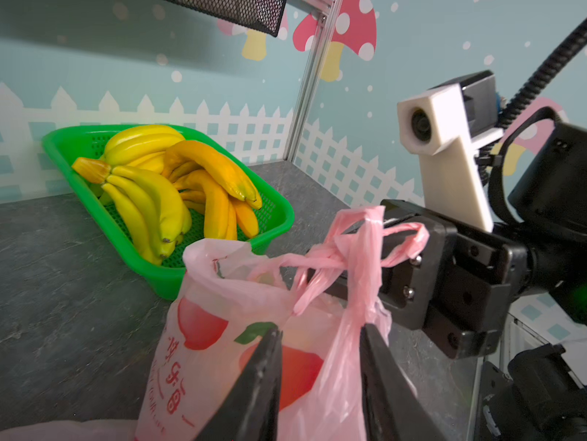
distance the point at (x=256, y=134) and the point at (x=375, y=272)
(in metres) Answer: roughly 0.735 metres
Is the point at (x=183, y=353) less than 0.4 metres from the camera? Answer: yep
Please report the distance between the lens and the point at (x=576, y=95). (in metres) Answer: roughly 0.395 metres
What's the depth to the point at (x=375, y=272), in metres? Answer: roughly 0.108 metres
